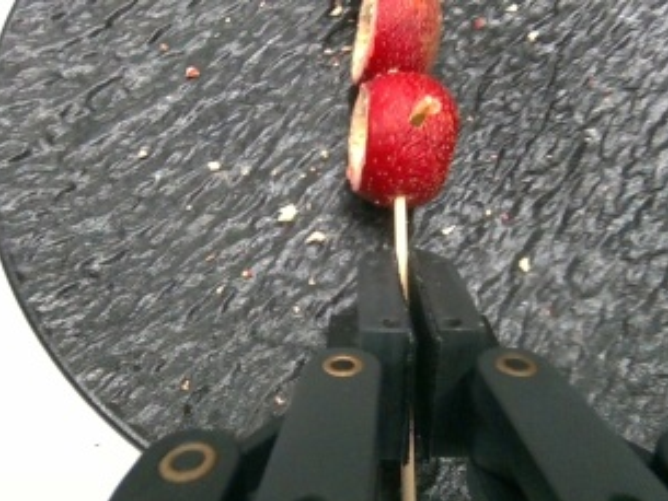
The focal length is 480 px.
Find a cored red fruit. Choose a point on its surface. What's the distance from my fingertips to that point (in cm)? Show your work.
Where the fingertips would meet: pixel (393, 294), depth ~ 11.4 cm
Cored red fruit: pixel (406, 114), depth ~ 8.9 cm
Forward = object depth - fingertip depth = 8.9 - 11.4 = -2.5 cm
Right of the fingertips ~ 0.0 cm
Down from the fingertips ~ -3.5 cm
Straight-line distance = sqrt(forward**2 + right**2 + down**2) = sqrt((-2.5)**2 + 0.0**2 + (-3.5)**2) = 4.3 cm
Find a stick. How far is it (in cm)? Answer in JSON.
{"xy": [401, 243], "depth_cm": 10.0}
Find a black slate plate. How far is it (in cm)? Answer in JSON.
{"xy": [631, 180], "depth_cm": 12.9}
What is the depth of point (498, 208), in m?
0.127
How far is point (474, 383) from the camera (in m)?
0.071
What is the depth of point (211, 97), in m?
0.126
